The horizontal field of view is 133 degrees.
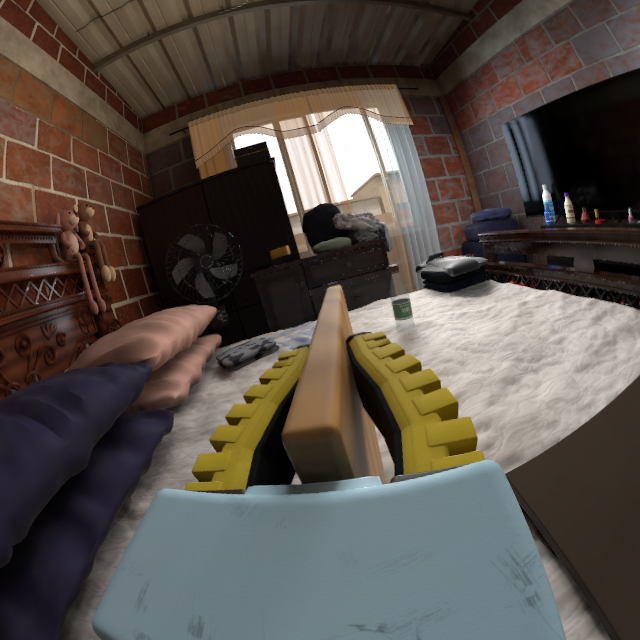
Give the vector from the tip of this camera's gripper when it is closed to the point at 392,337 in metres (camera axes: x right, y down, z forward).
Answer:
(0.199, 0.026, 0.632)

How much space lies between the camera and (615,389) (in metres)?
0.237

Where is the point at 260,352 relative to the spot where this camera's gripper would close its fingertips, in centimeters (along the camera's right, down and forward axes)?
(-20.1, 8.1, 73.0)

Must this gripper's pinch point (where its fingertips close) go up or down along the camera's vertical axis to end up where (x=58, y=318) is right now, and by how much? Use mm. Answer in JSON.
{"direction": "up", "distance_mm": 29}

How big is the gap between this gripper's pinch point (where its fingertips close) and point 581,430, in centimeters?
34.5

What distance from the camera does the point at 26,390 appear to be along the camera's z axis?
10.14 inches

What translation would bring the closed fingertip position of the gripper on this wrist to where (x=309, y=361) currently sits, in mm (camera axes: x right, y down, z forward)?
(-13, -10, -44)

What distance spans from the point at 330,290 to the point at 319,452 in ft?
0.596

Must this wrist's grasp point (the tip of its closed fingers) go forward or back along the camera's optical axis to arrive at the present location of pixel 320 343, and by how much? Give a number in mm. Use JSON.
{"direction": "back", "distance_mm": 29}

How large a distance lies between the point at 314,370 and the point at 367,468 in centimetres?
5.0

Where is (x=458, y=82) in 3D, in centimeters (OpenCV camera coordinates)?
(126.4, -216.7, 161.6)

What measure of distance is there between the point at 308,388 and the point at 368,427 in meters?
0.107

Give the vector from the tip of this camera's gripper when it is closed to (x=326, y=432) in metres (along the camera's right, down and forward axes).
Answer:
(-0.008, 0.000, -0.082)

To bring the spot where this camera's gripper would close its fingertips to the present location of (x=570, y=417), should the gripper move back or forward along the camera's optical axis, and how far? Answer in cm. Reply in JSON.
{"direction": "forward", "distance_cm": 11.1}

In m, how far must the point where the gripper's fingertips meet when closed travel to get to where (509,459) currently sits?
0.292

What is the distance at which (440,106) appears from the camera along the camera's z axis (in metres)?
1.941

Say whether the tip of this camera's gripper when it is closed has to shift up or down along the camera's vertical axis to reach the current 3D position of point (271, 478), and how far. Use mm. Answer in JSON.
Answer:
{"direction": "down", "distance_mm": 27}

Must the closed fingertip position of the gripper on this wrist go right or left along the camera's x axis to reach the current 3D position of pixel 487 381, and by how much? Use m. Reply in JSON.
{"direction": "right", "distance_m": 0.284}

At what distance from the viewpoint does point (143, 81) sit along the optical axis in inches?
48.80

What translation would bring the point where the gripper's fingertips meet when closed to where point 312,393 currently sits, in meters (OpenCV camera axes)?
(-0.011, -0.004, -0.066)
